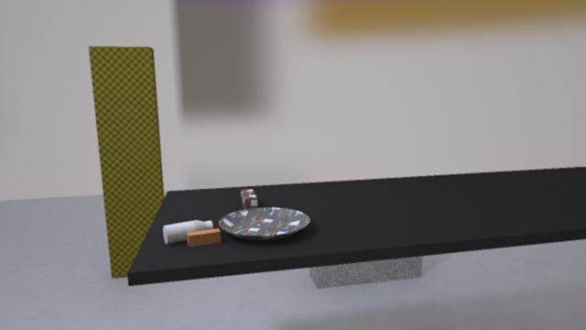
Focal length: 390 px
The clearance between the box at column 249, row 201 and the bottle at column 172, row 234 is 6.9 in.
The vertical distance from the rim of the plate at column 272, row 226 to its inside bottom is 0.8 in.
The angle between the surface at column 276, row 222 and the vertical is 89°.
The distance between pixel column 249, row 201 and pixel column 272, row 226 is 6.4 in.
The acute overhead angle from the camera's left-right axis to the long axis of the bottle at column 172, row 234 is 30°.
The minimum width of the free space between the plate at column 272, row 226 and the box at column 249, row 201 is 1.8 in.
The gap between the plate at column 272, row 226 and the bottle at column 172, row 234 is 0.6 in.
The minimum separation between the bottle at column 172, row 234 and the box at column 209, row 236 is 0.3 in.
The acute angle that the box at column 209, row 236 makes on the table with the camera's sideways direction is 20°.
